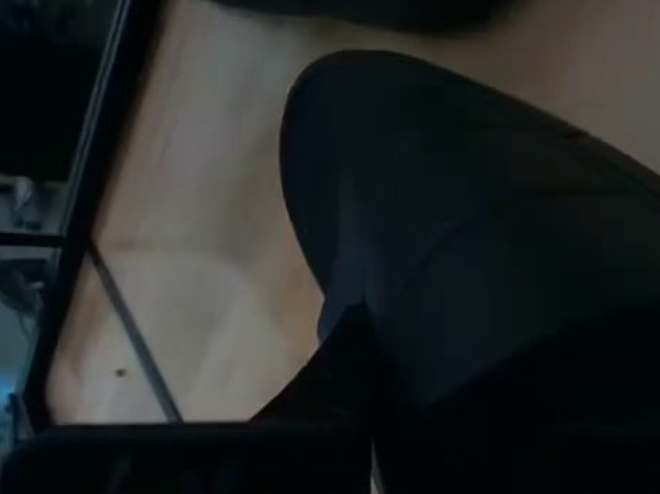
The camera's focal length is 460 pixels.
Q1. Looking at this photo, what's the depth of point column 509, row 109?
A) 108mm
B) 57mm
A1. A) 108mm

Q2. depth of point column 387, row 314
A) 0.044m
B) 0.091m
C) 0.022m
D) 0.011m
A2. B) 0.091m

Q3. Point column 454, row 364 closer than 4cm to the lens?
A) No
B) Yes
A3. A) No

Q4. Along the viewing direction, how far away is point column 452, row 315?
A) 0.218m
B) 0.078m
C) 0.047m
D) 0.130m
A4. B) 0.078m

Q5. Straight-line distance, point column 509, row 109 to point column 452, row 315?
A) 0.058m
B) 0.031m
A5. A) 0.058m

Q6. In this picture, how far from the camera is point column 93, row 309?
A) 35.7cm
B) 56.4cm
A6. A) 35.7cm

